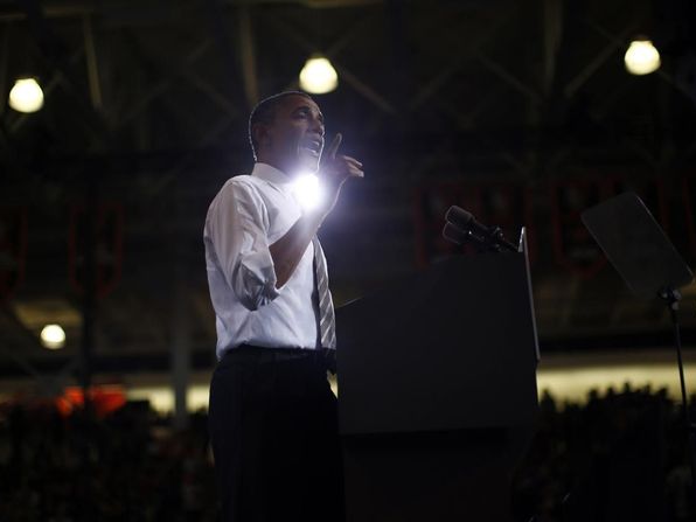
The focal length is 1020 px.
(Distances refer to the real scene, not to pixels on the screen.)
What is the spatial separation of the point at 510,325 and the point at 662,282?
7.13 ft

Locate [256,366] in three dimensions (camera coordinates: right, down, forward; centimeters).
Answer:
(-21, 24, 231)

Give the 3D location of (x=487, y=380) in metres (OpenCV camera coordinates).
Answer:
(0.29, 0.25, 2.16)

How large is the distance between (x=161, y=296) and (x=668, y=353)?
9.97 m

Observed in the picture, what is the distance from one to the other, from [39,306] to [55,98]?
5787 millimetres

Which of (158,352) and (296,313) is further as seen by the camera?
(158,352)

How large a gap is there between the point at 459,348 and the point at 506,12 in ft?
32.8

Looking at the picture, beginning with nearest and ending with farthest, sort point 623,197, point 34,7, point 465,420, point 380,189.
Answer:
point 465,420 → point 623,197 → point 34,7 → point 380,189

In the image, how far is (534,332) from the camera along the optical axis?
2.21 metres

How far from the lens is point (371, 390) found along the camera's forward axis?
2216mm

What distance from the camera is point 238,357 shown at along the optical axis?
234cm

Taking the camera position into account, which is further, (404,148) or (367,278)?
(367,278)

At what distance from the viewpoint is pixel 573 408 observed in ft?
37.1

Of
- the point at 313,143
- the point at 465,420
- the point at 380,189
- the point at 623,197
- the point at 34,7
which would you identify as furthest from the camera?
the point at 380,189

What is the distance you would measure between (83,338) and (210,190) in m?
5.35

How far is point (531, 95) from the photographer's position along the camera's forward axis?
456 inches

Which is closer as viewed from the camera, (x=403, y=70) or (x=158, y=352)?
(x=403, y=70)

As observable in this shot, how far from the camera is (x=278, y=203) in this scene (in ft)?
8.14

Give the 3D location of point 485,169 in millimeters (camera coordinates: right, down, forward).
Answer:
(2070, -1375, 15462)

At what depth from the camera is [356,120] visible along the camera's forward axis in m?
14.1

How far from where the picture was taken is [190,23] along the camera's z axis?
11.9 metres

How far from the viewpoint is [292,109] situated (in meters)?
2.55

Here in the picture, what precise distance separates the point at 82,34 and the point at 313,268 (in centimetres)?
1063
